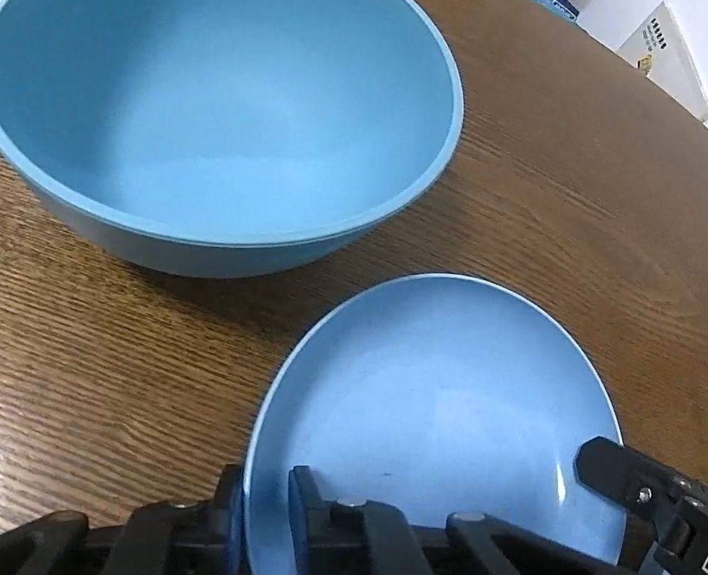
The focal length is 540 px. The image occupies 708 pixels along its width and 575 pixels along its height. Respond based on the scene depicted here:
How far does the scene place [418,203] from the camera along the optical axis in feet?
0.787

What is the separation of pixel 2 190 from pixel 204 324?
0.099 m

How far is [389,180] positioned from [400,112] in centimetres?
3.3

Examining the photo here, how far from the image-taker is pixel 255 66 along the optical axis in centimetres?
21.5

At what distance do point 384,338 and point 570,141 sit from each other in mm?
203

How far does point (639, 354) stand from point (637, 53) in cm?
114.7

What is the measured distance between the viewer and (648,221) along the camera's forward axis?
30.6 cm

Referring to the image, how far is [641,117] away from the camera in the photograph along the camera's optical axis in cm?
36.1

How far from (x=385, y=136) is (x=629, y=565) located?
8.59 inches

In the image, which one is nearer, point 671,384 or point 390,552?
point 390,552

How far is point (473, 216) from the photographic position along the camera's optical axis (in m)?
0.249

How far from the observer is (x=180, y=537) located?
90 mm

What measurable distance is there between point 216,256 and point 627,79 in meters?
0.400

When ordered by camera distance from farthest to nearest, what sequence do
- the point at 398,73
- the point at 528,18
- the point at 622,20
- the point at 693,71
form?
the point at 622,20 → the point at 693,71 → the point at 528,18 → the point at 398,73

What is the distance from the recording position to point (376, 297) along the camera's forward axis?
0.180 meters

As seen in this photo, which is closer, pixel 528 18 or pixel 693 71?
pixel 528 18

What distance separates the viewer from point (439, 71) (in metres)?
0.179

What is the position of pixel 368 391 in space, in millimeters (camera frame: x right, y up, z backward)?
(5, -35, -183)

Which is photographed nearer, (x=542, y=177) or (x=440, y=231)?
(x=440, y=231)

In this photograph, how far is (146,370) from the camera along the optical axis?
0.561ft

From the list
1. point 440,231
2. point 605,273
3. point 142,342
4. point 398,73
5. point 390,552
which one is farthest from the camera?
point 605,273

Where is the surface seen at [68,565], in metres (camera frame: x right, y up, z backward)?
(-0.045, -0.044, -0.070)

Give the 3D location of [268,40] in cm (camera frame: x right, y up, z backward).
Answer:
(-3.3, 10.5, -21.1)
